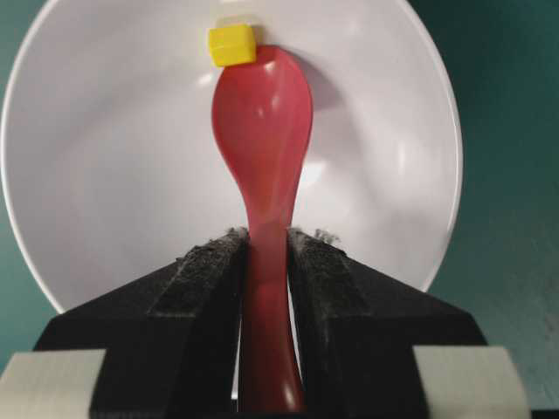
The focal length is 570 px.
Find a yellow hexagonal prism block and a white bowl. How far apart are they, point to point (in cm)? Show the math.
Yellow hexagonal prism block: at (231, 45), depth ≈ 19.1 cm
White bowl: at (105, 174), depth ≈ 22.1 cm
Gap across the image ≈ 6.6 cm
Depth gap = 22.1 - 19.1 = 3.0 cm
Straight-line distance = √(gap across the image² + depth gap²) = √(6.6² + 3.0²) = 7.2 cm
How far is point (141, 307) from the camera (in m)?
0.092
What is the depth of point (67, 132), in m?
0.206
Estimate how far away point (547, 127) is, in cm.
21.0
